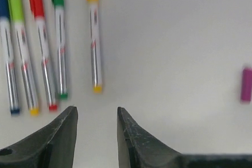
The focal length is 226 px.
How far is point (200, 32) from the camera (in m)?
0.272
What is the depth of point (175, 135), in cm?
25.9
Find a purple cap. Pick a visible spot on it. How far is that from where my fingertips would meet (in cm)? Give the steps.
Where the fingertips would meet: at (108, 113), depth ≈ 14.9 cm
Purple cap: at (247, 84), depth ≈ 27.0 cm
Ahead = object depth - fingertip depth = 27.0 - 14.9 = 12.1 cm
Right of the fingertips ≈ 17.0 cm
Down from the fingertips ≈ -2.0 cm
Straight-line distance = √(ahead² + right² + down²) = √(12.1² + 17.0² + (-2.0)²) = 21.0 cm
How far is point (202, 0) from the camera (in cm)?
27.6
